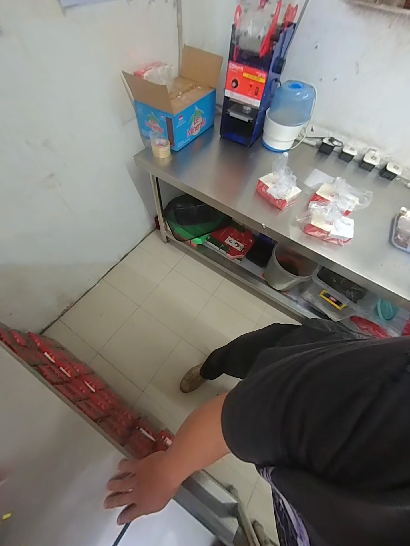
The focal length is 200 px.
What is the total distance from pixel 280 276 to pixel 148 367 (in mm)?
1105

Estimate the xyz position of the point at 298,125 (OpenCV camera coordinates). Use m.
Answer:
(0.509, -0.804, 1.091)

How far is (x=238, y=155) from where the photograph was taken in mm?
1306

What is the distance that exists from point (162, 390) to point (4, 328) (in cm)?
91.6

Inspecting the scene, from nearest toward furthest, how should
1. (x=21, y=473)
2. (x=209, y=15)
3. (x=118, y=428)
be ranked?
(x=21, y=473), (x=118, y=428), (x=209, y=15)

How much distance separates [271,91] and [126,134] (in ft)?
2.695

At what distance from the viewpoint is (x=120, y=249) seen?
5.138 ft

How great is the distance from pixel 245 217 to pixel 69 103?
0.899m

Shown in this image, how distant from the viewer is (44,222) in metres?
1.015

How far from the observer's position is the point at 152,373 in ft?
4.371

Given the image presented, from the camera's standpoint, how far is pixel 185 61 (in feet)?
3.681

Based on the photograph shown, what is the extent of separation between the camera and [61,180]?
38.42 inches

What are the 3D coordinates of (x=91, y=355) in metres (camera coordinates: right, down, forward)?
(-0.781, 0.566, 1.381)

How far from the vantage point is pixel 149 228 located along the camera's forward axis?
172.0 cm

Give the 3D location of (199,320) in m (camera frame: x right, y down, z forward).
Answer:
(-0.046, 0.375, 1.571)

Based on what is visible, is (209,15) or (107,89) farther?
(209,15)

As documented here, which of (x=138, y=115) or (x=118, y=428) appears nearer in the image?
(x=118, y=428)

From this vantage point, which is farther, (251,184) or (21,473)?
(251,184)

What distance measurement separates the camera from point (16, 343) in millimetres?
860

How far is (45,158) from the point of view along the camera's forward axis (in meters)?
0.872

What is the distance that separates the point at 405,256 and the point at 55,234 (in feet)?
5.696

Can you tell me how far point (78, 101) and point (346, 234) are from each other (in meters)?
1.288

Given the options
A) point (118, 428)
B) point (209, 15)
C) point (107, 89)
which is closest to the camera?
point (118, 428)
